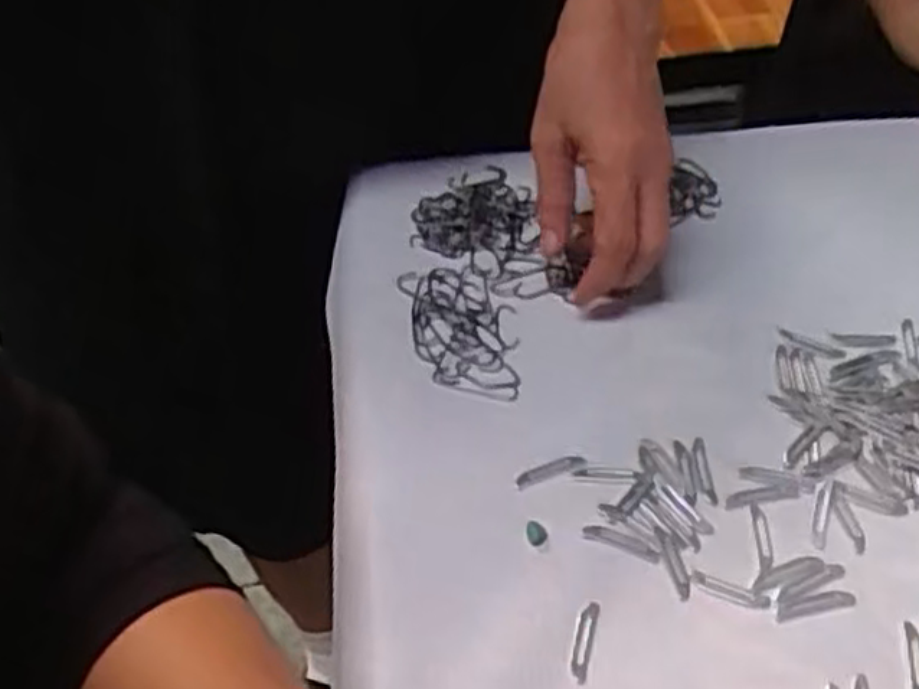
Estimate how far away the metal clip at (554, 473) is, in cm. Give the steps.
Edges: (515, 482), (586, 459)
Actual span ≈ 3.4 cm
Span in pixels = √((586 - 515)² + (482 - 459)²) = 75 px
Focal length ≈ 1030 px
Depth = focal length × actual span / span in pixels = 1030 × 3.4 / 75 = 46.7 cm
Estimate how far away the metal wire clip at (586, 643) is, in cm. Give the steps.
Edges: (592, 602), (576, 683)
Actual span ≈ 3.3 cm
Span in pixels = √((592 - 576)² + (683 - 602)²) = 83 px
Depth = focal length × actual span / span in pixels = 1030 × 3.3 / 83 = 41.0 cm
